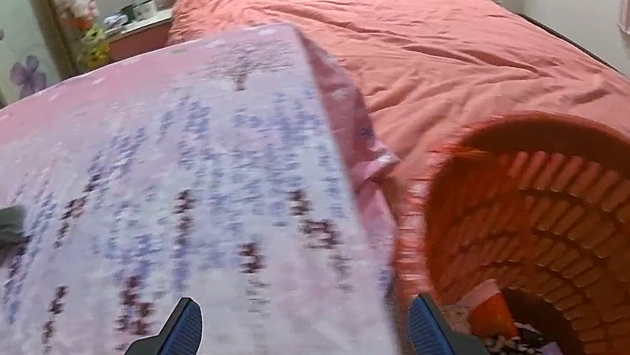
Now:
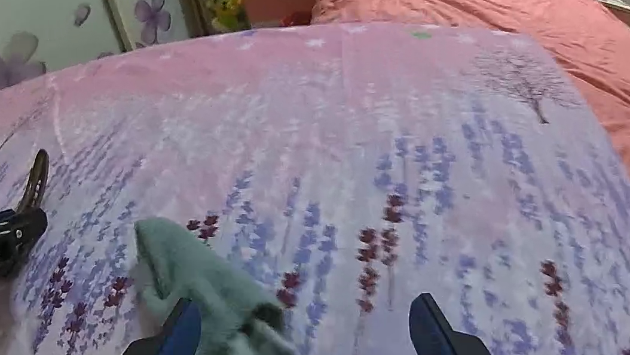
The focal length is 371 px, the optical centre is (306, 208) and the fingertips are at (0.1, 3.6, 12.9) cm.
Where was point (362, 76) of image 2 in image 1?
[114, 98]
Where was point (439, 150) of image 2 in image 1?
[138, 136]
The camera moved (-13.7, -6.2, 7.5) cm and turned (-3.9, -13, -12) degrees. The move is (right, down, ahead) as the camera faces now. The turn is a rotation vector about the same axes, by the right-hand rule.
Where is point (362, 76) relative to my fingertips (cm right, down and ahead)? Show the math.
In image 1: (114, 98)
Lens distortion: too large to triangulate
Depth ≈ 28.6 cm
Right of the camera ≈ 4.5 cm
Down from the camera ≈ -10.7 cm
Offset = (right, down, depth) − fingertips = (4.5, -10.7, 28.6) − (0.1, 3.6, 12.9) = (4.4, -14.3, 15.7) cm
Between the fingers? no
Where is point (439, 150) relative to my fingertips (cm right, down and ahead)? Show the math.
In image 1: (138, 136)
Lens distortion: too large to triangulate
Depth ≈ 21.6 cm
Right of the camera ≈ 8.2 cm
Down from the camera ≈ -3.6 cm
Offset = (right, down, depth) − fingertips = (8.2, -3.6, 21.6) − (0.1, 3.6, 12.9) = (8.1, -7.2, 8.7) cm
Between the fingers? no
